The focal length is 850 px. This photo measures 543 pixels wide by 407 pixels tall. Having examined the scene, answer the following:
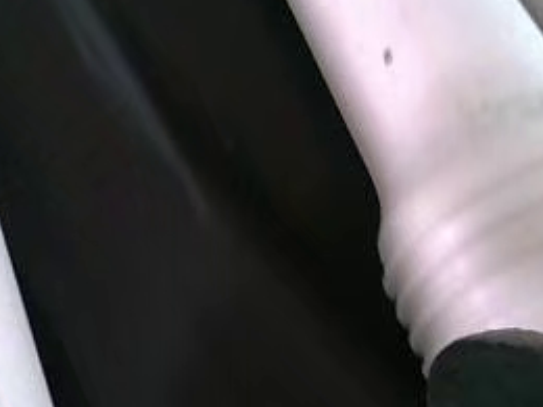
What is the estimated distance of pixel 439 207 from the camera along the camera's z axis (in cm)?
12.4

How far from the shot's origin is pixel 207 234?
15.5 cm

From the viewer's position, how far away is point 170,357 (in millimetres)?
142

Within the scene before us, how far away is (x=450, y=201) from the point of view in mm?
124

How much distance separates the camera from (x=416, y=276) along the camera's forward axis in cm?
12.4

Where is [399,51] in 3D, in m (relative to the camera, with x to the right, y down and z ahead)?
(0.019, -0.023, 0.140)

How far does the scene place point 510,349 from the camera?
0.302 feet

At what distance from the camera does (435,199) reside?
125 millimetres

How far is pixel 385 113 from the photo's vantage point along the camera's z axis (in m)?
0.137

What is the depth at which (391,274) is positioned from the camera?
12.9 cm
